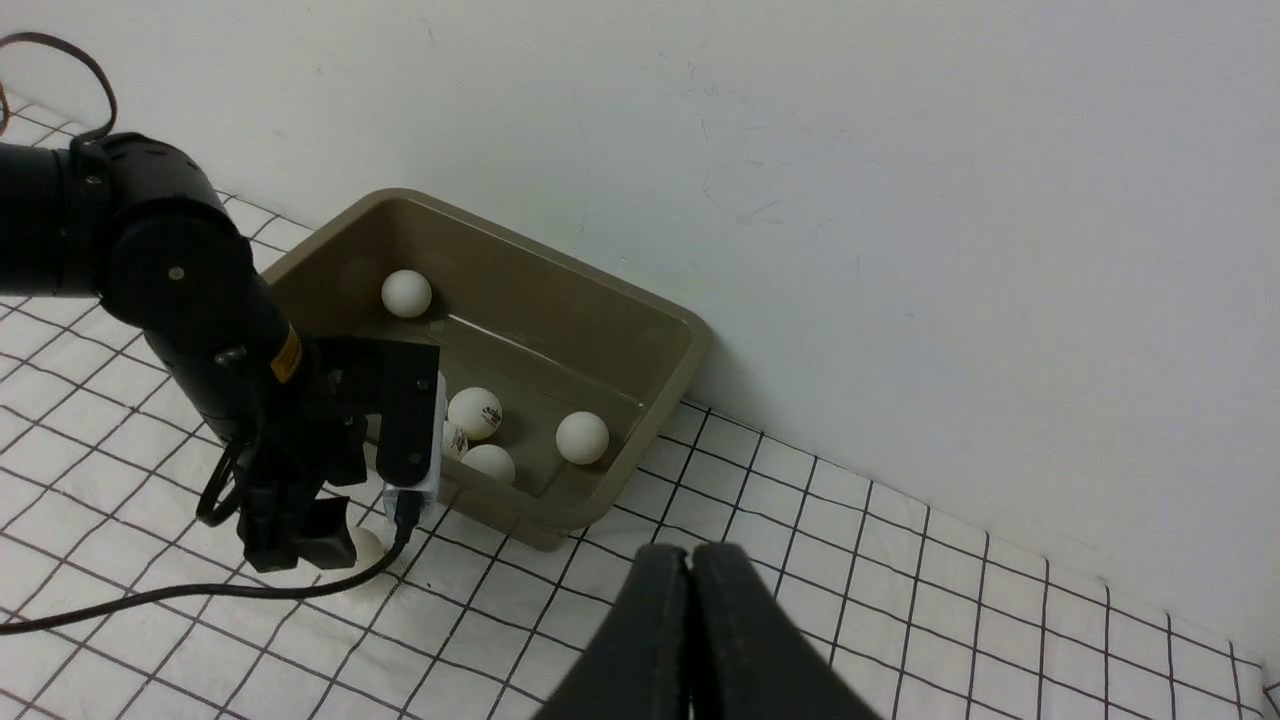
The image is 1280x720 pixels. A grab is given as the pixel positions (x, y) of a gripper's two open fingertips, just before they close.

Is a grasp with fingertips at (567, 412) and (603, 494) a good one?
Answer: No

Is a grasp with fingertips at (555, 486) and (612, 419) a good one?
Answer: Yes

